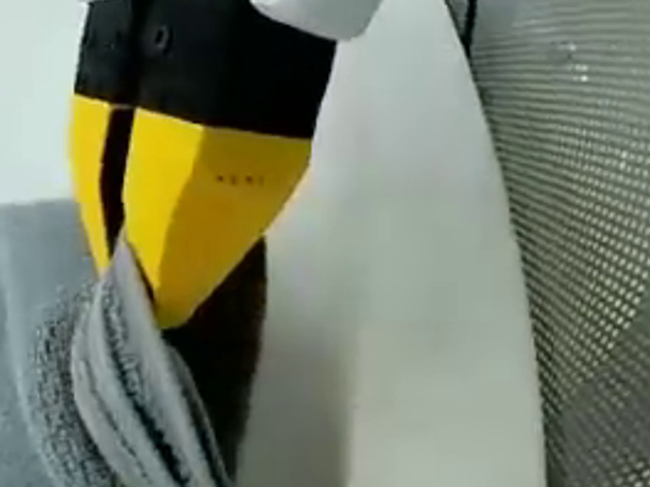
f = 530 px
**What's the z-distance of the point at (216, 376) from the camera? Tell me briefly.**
The camera sees the point at (216, 376) at a depth of 14.6 centimeters.

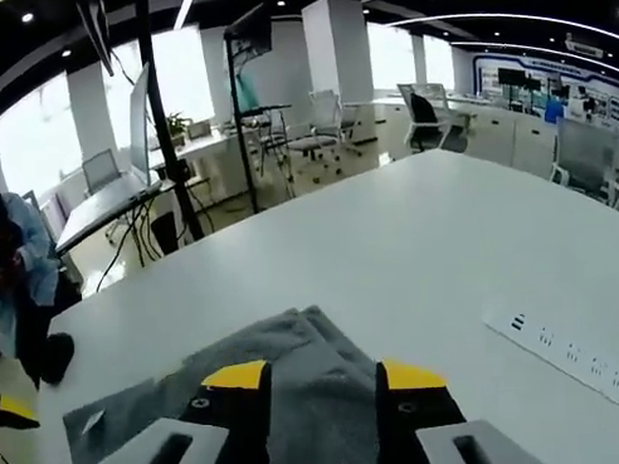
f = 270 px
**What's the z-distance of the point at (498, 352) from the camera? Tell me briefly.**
The camera sees the point at (498, 352) at a depth of 19.6 centimeters.

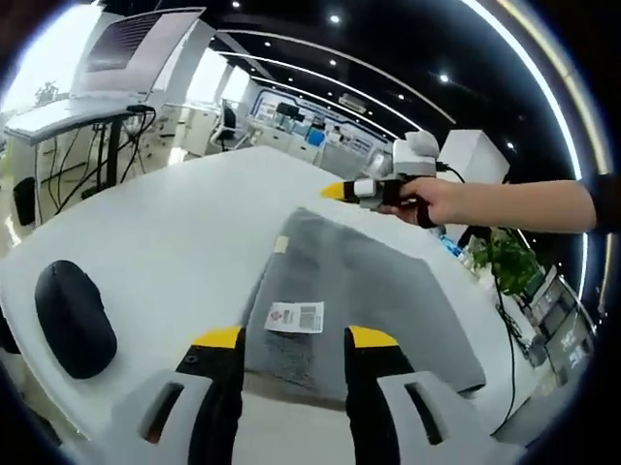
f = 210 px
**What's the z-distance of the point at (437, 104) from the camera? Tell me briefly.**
The camera sees the point at (437, 104) at a depth of 279.3 centimeters.

